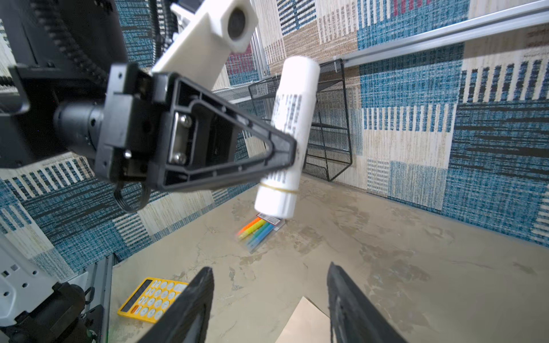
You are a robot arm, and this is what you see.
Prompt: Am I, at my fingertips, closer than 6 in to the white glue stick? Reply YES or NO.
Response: YES

